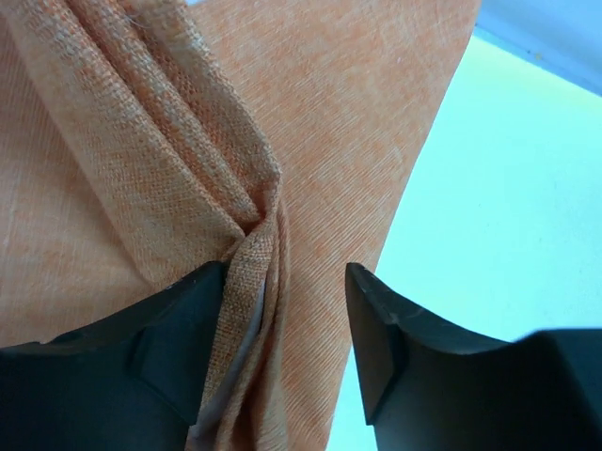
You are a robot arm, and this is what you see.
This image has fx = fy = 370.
Along the camera's viewing axis, the cloth seen at <329, 141> is 0.207m out.
For the spot at pixel <432, 163> versus the spot at pixel <273, 333>, closer to the camera is the spot at pixel <273, 333>.
In camera coordinates, the spot at pixel <578, 70> has a depth of 0.327m.
In this image, the depth of the spot at pixel <102, 48> is roughly 0.123m.
Of the spot at pixel <192, 33> and the spot at pixel <516, 204>, the lower depth value goes to the spot at pixel <192, 33>.
The distance from the camera to the spot at pixel <586, 168> comes out to 0.331m.
The cloth seen at <329, 141> and the spot at pixel <432, 163> sit about 0.084m from each other.
The real-world distance between the spot at pixel <586, 168> and the spot at pixel <578, 70> is approximately 0.088m.
